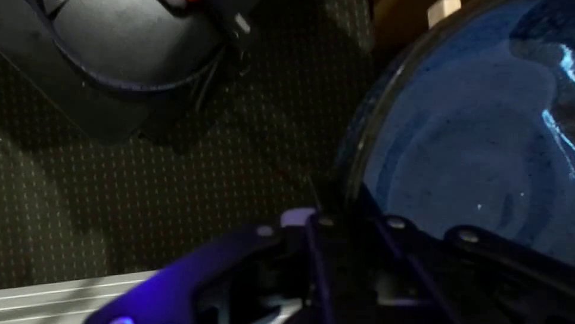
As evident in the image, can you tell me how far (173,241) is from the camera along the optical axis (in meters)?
1.14

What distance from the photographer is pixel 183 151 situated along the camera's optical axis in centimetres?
113.5

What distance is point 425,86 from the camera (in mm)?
187

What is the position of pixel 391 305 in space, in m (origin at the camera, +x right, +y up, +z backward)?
(0.023, -0.031, -0.098)

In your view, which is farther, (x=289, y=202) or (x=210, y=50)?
(x=289, y=202)

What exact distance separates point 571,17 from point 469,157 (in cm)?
6.7

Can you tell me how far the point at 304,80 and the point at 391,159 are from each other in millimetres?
1013

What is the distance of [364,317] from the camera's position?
3.23 inches

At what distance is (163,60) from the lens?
423 millimetres

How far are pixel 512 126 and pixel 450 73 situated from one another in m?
0.04

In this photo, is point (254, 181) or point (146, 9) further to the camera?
point (254, 181)

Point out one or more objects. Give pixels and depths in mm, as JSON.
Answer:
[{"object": "bowl", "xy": [475, 133], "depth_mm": 199}]

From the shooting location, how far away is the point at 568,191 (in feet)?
0.69

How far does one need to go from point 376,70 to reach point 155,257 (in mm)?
778

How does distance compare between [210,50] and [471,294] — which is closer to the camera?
[471,294]

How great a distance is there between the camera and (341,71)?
3.925 feet

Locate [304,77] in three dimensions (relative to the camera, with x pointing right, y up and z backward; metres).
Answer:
(0.046, 0.229, -1.181)

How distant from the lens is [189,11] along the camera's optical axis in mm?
412
